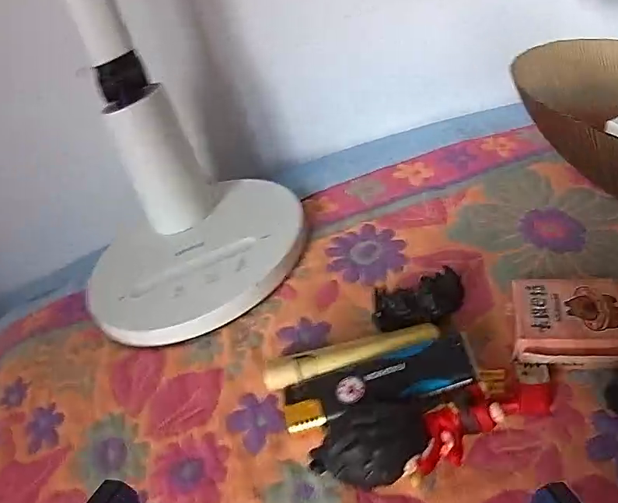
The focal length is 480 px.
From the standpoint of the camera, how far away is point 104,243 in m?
0.408

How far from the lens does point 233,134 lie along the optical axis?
15.79 inches

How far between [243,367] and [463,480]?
12.3cm

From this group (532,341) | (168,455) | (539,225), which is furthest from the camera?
(539,225)

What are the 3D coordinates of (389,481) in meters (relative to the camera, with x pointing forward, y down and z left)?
(0.153, 0.080, -0.028)

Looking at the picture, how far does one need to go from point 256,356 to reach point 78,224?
250 mm

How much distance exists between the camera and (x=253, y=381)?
0.226m

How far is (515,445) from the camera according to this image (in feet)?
0.539

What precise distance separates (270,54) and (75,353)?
0.272m

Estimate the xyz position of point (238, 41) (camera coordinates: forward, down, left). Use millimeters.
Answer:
(360, -172, 57)

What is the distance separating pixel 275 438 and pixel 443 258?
5.45 inches

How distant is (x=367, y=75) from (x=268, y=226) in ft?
0.609

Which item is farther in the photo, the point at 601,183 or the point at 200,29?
the point at 200,29

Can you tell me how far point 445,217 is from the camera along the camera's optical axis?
295 millimetres

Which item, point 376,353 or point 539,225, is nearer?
point 376,353

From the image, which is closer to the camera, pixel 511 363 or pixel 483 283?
pixel 511 363

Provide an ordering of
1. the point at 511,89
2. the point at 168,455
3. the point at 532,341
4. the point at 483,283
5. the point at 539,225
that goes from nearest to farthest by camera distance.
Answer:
the point at 532,341 < the point at 168,455 < the point at 483,283 < the point at 539,225 < the point at 511,89

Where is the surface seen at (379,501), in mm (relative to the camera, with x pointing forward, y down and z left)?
(161, 93, -27)

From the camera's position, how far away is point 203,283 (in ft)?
0.914

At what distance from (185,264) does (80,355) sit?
0.090 m

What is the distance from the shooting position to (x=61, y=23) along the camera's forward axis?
30.8cm

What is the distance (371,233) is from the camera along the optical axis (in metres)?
0.301

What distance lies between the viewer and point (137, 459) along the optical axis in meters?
0.204
